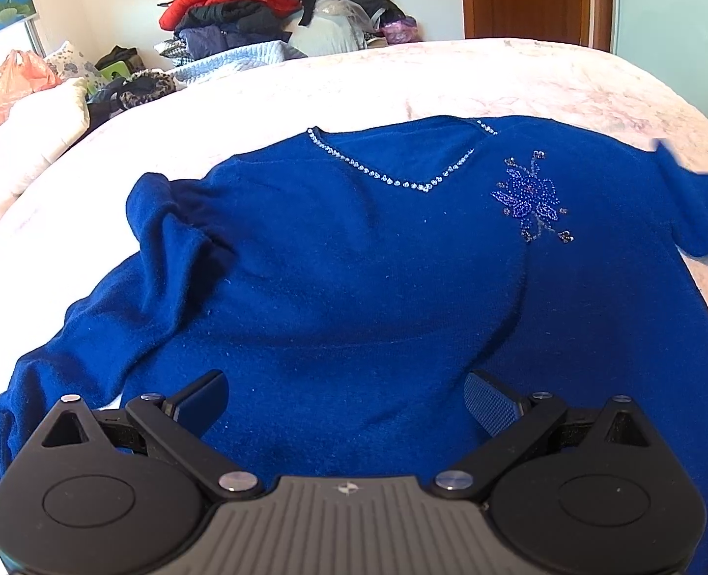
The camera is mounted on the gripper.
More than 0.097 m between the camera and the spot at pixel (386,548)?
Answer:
No.
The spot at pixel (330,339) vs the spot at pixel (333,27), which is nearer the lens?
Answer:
The spot at pixel (330,339).
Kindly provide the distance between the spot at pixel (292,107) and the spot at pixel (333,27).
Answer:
1.531 m.
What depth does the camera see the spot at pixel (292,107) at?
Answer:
0.466 m.
